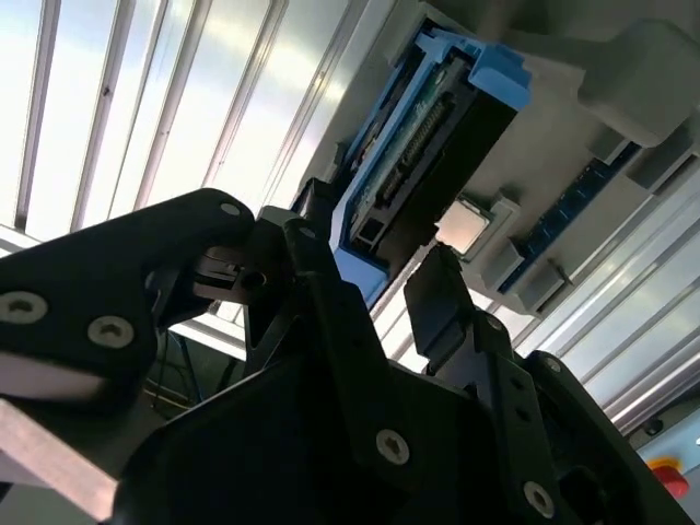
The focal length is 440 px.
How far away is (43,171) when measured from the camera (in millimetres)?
311

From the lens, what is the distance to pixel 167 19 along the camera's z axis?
0.257 metres

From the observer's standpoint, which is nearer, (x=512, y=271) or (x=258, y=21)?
(x=258, y=21)

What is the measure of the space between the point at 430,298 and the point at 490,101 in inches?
2.41

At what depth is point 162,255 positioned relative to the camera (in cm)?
8.3

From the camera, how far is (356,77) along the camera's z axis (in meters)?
0.267

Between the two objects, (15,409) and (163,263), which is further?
(163,263)

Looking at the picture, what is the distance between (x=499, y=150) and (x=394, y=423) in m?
0.248

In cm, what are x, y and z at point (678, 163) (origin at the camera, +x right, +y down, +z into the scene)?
(19.7, -5.8, 25.5)

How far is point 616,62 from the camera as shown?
0.131m

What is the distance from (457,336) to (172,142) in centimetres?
25.5

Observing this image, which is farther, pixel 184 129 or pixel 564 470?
pixel 184 129

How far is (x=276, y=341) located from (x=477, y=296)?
27.7cm

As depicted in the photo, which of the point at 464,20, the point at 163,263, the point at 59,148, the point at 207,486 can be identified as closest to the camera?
the point at 207,486

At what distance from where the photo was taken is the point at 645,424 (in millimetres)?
392

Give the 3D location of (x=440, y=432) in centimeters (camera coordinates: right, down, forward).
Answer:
(1.7, 3.2, 8.1)

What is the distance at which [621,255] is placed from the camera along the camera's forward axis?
0.322 m

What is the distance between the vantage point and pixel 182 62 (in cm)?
27.0

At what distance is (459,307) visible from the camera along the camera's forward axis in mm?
121

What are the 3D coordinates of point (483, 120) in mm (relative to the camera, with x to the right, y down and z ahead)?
(40, -41, 127)

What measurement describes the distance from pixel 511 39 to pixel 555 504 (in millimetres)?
242

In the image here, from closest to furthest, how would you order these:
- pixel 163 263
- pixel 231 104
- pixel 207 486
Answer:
pixel 207 486 < pixel 163 263 < pixel 231 104

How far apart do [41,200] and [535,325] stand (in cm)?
40.1
